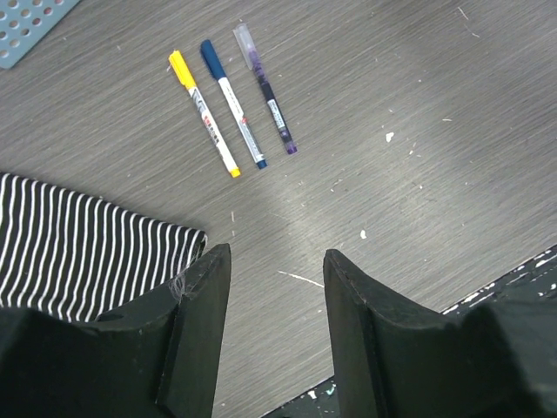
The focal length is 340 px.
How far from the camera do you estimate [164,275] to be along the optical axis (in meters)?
0.345

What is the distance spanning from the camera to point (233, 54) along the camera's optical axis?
352 millimetres

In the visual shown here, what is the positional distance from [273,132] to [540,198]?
296 mm

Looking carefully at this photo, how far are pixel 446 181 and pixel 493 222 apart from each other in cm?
6.8

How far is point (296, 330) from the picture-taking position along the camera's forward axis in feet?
1.180

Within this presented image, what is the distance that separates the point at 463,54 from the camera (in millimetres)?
358

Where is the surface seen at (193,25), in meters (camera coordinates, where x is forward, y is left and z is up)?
(0.350, 0.088, 0.192)

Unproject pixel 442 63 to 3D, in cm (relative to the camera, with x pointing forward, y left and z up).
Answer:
(35.8, -17.4, 15.6)

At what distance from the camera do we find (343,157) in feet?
1.172

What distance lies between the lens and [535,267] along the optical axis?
364 mm

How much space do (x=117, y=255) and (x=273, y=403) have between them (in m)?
0.226

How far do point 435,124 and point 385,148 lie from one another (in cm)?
5.9

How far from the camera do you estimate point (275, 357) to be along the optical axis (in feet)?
1.180

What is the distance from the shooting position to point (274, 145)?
0.355m

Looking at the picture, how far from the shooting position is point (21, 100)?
348 millimetres

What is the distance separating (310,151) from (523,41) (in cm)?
25.7

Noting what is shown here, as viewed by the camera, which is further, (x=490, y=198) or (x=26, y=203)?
(x=490, y=198)

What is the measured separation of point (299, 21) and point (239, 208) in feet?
0.673

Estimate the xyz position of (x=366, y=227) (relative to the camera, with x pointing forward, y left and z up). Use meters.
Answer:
(0.359, -0.093, -0.018)
